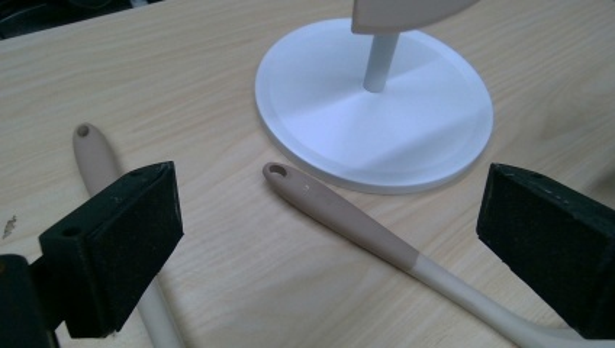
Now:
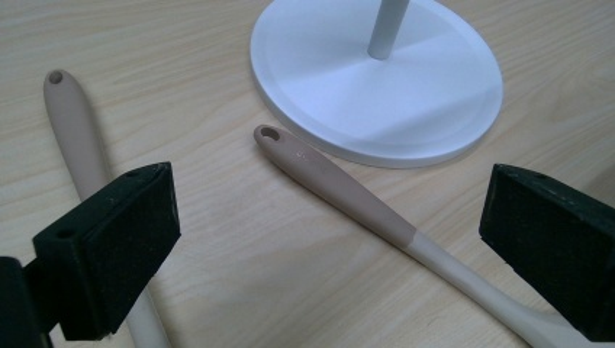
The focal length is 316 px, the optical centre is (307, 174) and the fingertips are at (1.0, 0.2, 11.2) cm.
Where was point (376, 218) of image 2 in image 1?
[380, 243]
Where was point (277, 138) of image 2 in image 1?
[285, 174]
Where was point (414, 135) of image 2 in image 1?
[411, 162]
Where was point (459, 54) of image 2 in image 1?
[448, 81]
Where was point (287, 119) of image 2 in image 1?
[292, 154]
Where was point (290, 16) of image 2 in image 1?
[290, 56]
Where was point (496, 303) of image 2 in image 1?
[500, 320]
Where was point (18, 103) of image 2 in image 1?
[50, 155]
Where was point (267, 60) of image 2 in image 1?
[271, 98]
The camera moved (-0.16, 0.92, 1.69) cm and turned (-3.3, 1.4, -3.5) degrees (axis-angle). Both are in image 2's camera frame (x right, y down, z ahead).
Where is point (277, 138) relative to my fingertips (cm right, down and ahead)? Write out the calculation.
In image 1: (285, 174)
Lens distortion: small
With the camera's turn undone = (285, 174) rotated by (3.3, -1.4, 3.5) degrees = (278, 154)
Shift in y = 154 - 138 = 16 px
Pixels from centre = 154 - 174 = -20 px
Depth = (focal length * move down - pixels from centre * move ahead) / shift = (316 * 0.92 - (-20) * 1.69) / 16 = (290.72 - (-33.8)) / 16 = 324.52 / 16 = 20.3 cm
Right of the camera = (x - centre x) * depth / focal length = (277 - 307) * 20.3 / 316 = -1.9 cm
Down from the camera = (y - centre y) * depth / focal length = (138 - 174) * 20.3 / 316 = -2.3 cm
From the fingertips = (right, down, depth) - fingertips = (-1.9, -2.3, 20.3) - (1.0, 0.2, 11.2) = (-2.9, -2.5, 9.1) cm
Would the fingertips close on that exact spot? no
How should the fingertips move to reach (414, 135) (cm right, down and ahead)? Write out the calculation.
In image 1: (411, 162)
Lens distortion: small
With the camera's turn undone = (411, 162) rotated by (3.3, -1.4, 3.5) degrees = (404, 150)
Shift in y = 150 - 135 = 15 px
Pixels from centre = 150 - 174 = -24 px
Depth = (focal length * move down - pixels from centre * move ahead) / shift = (316 * 0.92 - (-24) * 1.69) / 15 = (290.72 - (-40.56)) / 15 = 331.28 / 15 = 22.1 cm
Right of the camera = (x - centre x) * depth / focal length = (414 - 307) * 22.1 / 316 = 7.5 cm
Down from the camera = (y - centre y) * depth / focal length = (135 - 174) * 22.1 / 316 = -2.7 cm
From the fingertips = (right, down, depth) - fingertips = (7.5, -2.7, 22.1) - (1.0, 0.2, 11.2) = (6.5, -2.9, 10.9) cm
Would the fingertips close on that exact spot? no
